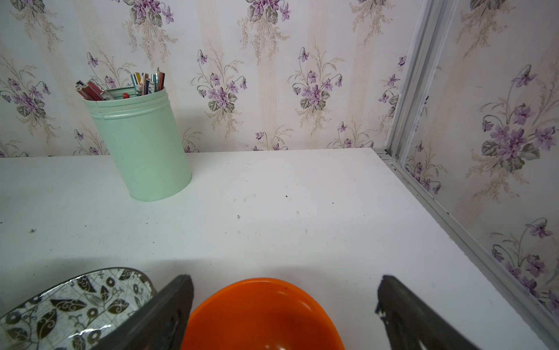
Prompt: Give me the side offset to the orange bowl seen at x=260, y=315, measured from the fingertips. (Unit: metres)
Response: Left: 0.017 metres.

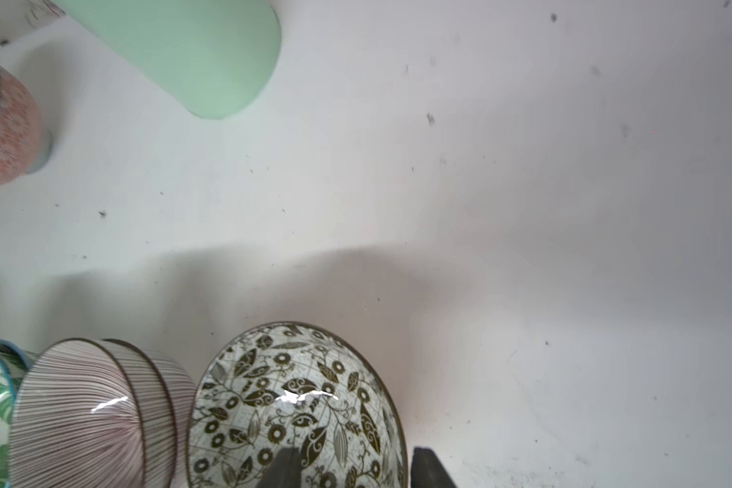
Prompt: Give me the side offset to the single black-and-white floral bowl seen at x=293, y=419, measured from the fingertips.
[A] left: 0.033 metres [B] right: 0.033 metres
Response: [A] left: 0.033 metres

